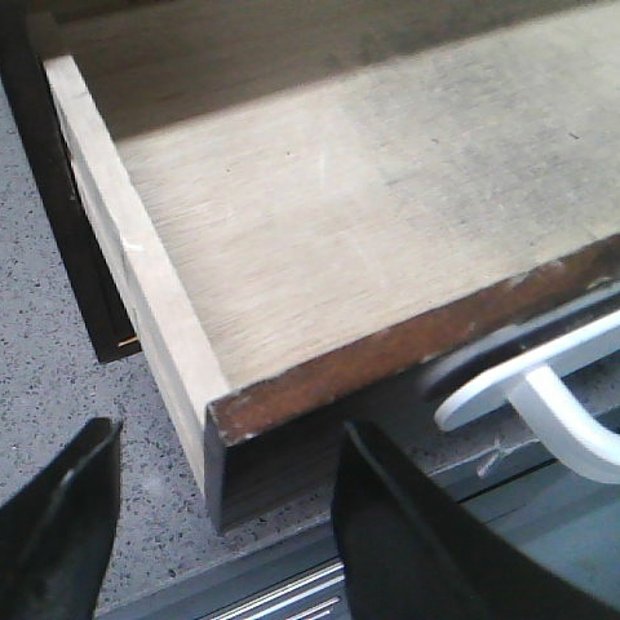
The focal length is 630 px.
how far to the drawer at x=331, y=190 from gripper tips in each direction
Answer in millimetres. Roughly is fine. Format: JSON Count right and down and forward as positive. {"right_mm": 40, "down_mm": -20, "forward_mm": 142}
